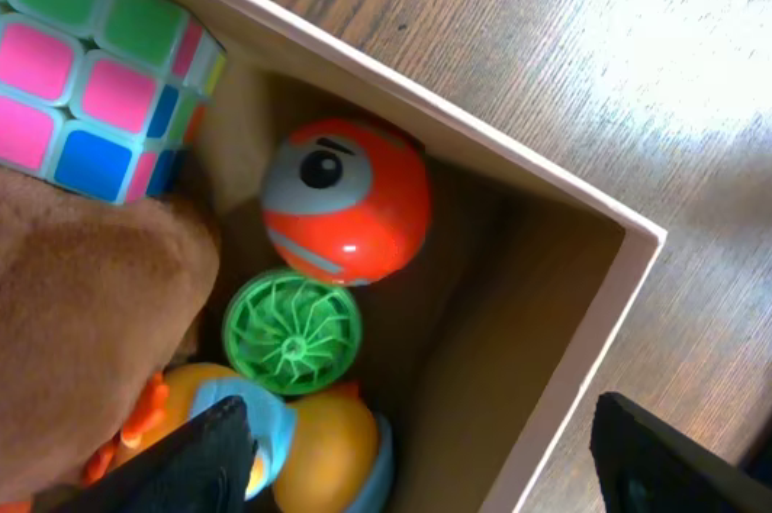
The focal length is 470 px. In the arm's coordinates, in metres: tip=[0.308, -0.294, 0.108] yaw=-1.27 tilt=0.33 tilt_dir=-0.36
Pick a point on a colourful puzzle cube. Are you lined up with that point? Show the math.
Colourful puzzle cube: pixel (10, 131)
Going straight down, the gripper lands at: (372, 282)
Offset right in the picture: about -0.090 m
Offset up in the picture: about 0.057 m
Picture right, in the arm's axes = (cos(yaw), sin(yaw)) = (cos(-1.27), sin(-1.27)) = (0.296, -0.955)
Picture up, in the arm's axes = (-sin(yaw), cos(yaw)) = (0.955, 0.296)
Move = offset right * picture right + offset up * picture up = -0.090 * (0.296, -0.955) + 0.057 * (0.955, 0.296) = (0.028, 0.103) m
Target = tip + move = (0.308, -0.294) + (0.028, 0.103) = (0.336, -0.191) m
Length of the move = sqrt(0.028^2 + 0.103^2) = 0.107 m
Lined up (within 0.02 m)? 0.107 >= 0.02, so no
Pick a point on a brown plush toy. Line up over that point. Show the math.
Brown plush toy: pixel (87, 273)
Going straight down, the gripper lands at: (372, 282)
Offset right in the picture: about -0.075 m
Offset up in the picture: about 0.024 m
Picture right, in the arm's axes = (cos(yaw), sin(yaw)) = (cos(-1.27), sin(-1.27)) = (0.296, -0.955)
Picture up, in the arm's axes = (-sin(yaw), cos(yaw)) = (0.955, 0.296)
Move = offset right * picture right + offset up * picture up = -0.075 * (0.296, -0.955) + 0.024 * (0.955, 0.296) = (0.001, 0.079) m
Target = tip + move = (0.308, -0.294) + (0.001, 0.079) = (0.309, -0.215) m
Length of the move = sqrt(0.001^2 + 0.079^2) = 0.079 m
Lined up to begin with (within 0.02 m)? 0.079 >= 0.02, so no
